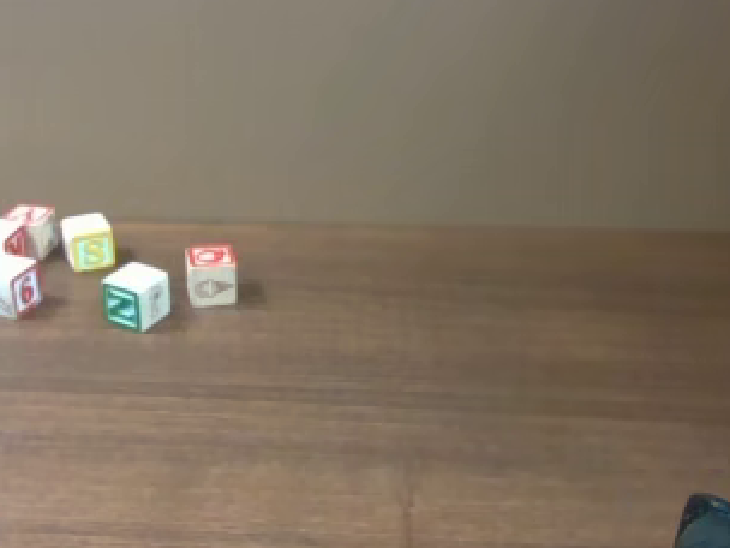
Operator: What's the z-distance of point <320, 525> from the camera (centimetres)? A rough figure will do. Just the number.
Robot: 34
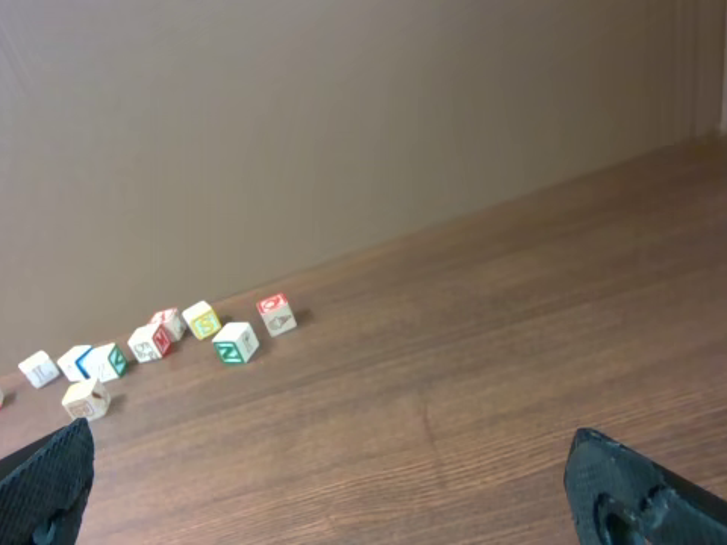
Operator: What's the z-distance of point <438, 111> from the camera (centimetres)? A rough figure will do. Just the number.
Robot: 59
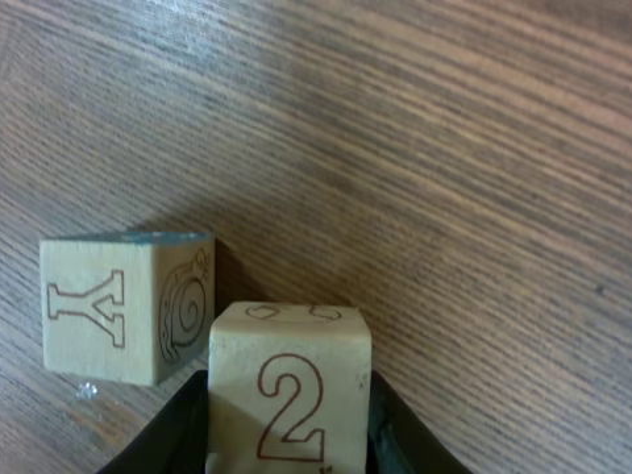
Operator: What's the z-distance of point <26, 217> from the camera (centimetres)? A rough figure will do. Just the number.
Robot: 12
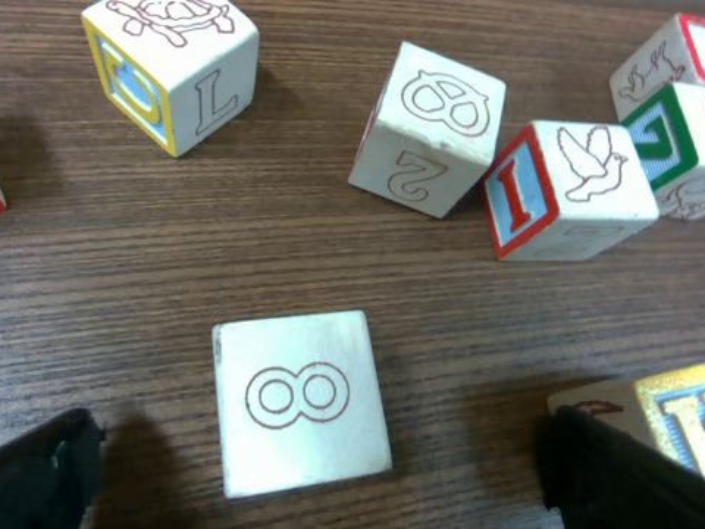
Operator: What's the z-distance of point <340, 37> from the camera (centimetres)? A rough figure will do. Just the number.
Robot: 17
